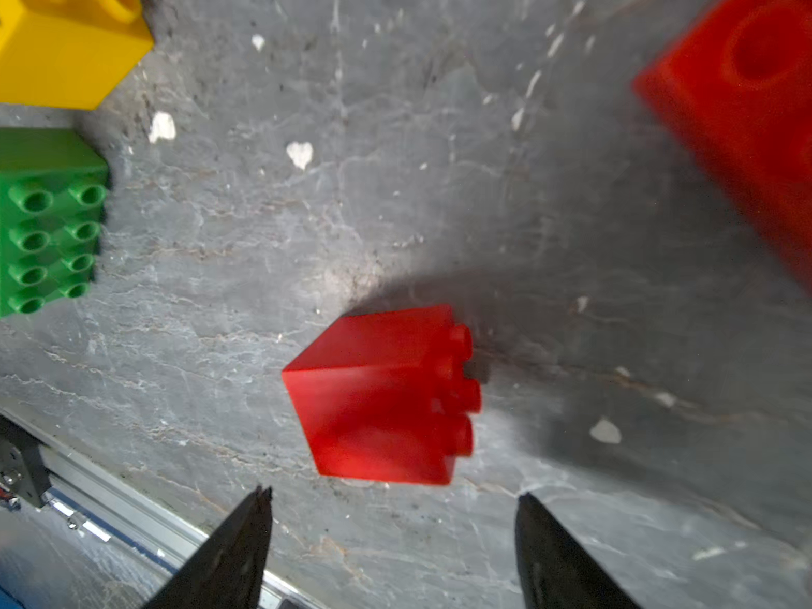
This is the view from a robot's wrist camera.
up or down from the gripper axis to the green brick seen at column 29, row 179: up
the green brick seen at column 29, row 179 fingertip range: 0.144m
